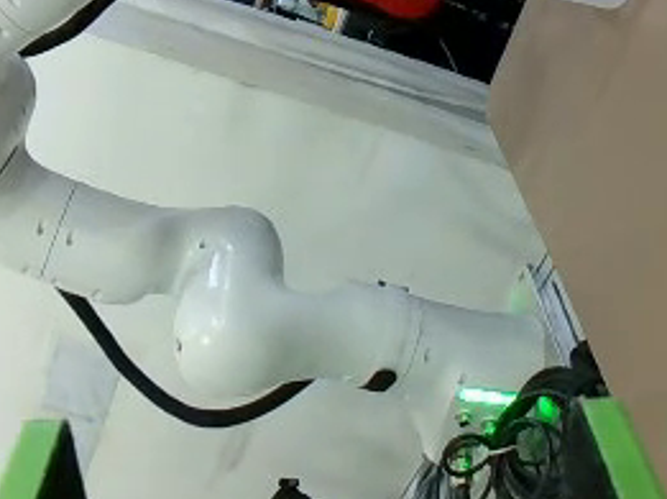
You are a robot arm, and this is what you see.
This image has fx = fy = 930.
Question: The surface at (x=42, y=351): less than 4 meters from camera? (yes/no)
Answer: Yes.

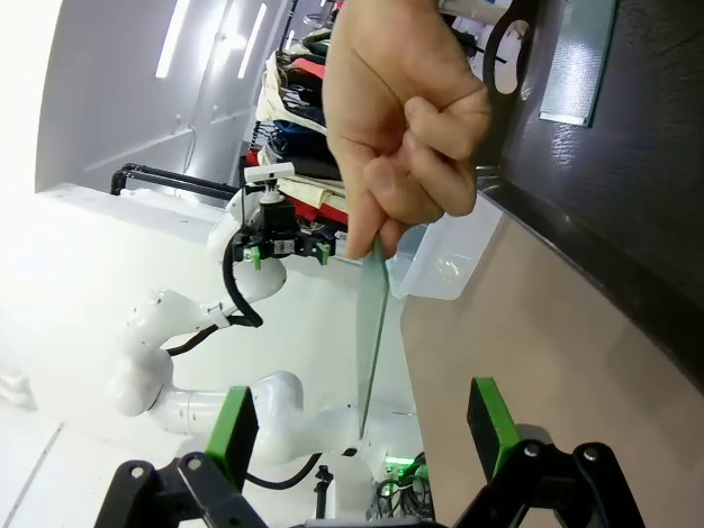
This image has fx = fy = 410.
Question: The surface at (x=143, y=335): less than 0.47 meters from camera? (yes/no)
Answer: No.

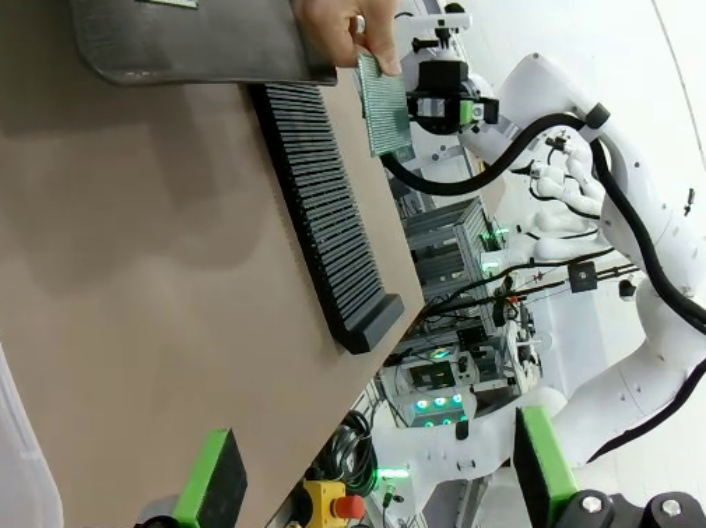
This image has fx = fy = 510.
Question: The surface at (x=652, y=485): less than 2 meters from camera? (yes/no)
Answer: No.

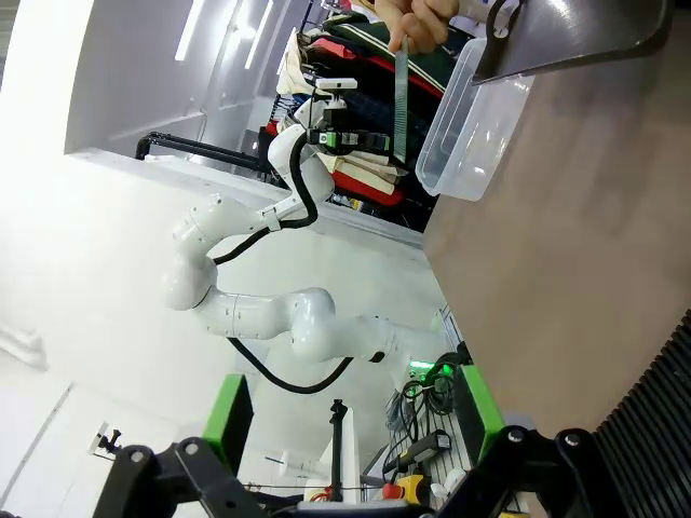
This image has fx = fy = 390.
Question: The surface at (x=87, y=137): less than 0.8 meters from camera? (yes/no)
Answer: No.

